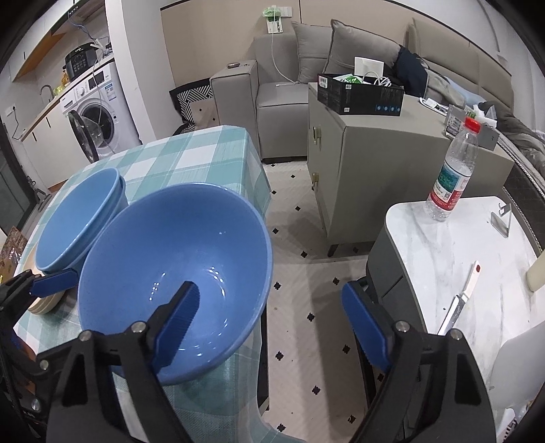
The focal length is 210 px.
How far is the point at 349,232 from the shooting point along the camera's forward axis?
57.3 centimetres

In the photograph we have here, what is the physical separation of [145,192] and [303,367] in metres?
0.583

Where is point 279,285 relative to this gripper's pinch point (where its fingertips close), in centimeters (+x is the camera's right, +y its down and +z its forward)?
(2.8, 15.7, 54.2)

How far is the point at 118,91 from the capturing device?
2.748 feet

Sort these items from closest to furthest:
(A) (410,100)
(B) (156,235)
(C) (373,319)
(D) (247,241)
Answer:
(C) (373,319)
(D) (247,241)
(B) (156,235)
(A) (410,100)

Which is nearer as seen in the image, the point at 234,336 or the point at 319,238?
the point at 234,336

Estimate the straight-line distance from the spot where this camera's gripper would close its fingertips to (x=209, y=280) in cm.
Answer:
8.2

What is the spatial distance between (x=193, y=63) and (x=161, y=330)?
5.982 feet

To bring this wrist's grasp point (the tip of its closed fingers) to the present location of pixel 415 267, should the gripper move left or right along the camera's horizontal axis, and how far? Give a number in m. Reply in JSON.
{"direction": "right", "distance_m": 0.241}

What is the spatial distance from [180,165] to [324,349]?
60.2 cm

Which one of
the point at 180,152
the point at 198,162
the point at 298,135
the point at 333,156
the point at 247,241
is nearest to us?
the point at 247,241

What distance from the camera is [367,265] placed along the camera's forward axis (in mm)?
456

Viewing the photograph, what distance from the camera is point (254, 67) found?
0.885m

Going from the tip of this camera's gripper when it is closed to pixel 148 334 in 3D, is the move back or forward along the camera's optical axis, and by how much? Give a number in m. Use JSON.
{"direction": "back", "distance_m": 0.064}

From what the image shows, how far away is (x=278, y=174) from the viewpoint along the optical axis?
1.056 metres

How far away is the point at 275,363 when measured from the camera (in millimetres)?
505

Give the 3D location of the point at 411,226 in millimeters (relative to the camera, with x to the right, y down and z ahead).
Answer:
(274, 0, 340)

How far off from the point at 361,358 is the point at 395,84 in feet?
4.026

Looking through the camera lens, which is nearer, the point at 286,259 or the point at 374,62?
the point at 374,62

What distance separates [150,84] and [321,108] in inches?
48.52

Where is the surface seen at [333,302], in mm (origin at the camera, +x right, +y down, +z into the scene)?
(198, 242, 614)

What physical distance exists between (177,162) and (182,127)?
142.7 centimetres

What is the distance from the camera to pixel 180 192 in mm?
182

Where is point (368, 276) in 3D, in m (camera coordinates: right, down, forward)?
(0.231, 0.119, 0.450)

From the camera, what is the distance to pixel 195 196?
182mm

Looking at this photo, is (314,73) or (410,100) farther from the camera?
(314,73)

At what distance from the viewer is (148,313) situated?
16.3 centimetres
